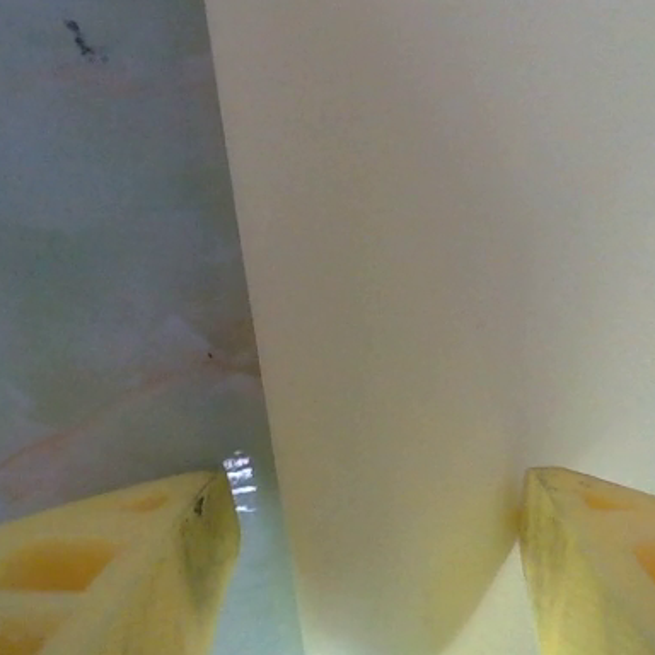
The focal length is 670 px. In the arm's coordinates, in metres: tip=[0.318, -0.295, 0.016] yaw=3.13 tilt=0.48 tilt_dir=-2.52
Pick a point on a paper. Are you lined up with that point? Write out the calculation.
Paper: at (505, 57)
Going straight down, the gripper lands at: (364, 448)
Offset right in the image ≈ 0.019 m
Offset up in the image ≈ 0.055 m
Image right, in the arm's axes = (cos(yaw), sin(yaw)) = (cos(3.13), sin(3.13)) = (-1.000, 0.012)
Image up, in the arm's axes = (-sin(yaw), cos(yaw)) = (-0.012, -1.000)
Move = offset right · image right + offset up · image up = 0.019 · (-1.000, 0.012) + 0.055 · (-0.012, -1.000) = (-0.020, -0.055) m
New position = tip + move = (0.318, -0.295) + (-0.020, -0.055) = (0.298, -0.350) m
Distance to move = √((-0.020)² + (-0.055)²) = 0.059 m
Lined up (within 0.02 m)? 0.059 ≥ 0.02, so no
